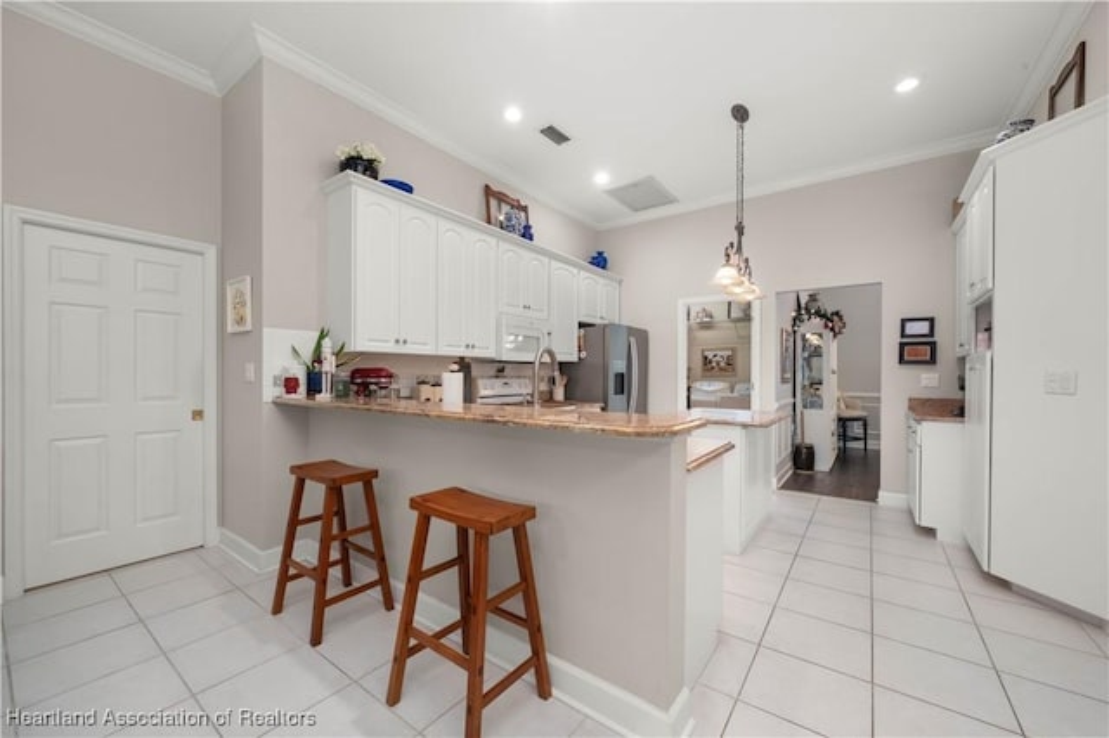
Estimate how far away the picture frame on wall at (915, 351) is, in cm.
394.9
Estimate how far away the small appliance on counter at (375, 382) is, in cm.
284.8
